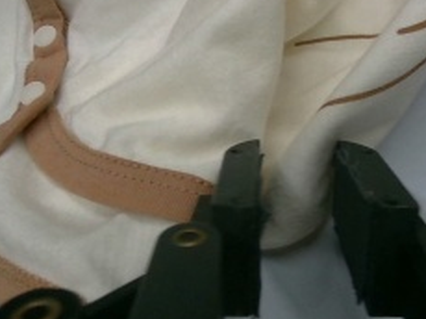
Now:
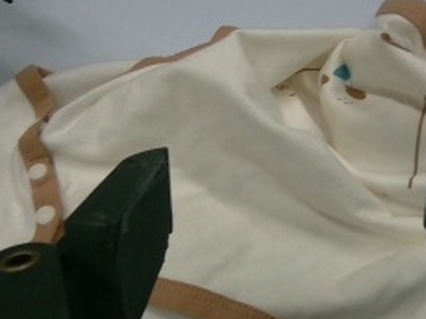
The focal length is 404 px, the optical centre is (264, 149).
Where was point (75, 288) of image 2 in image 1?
on the gripper
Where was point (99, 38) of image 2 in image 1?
out of view
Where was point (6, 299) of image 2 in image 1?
on the gripper
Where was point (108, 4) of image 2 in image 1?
out of view
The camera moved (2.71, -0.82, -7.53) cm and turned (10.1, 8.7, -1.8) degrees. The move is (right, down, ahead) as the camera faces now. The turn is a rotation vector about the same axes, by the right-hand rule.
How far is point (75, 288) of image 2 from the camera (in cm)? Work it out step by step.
In image 1: it moves with the camera, so can't triangulate
Depth: about 6.7 cm
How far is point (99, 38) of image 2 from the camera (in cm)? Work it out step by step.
In image 1: out of view, so can't triangulate
Depth: about 27.6 cm
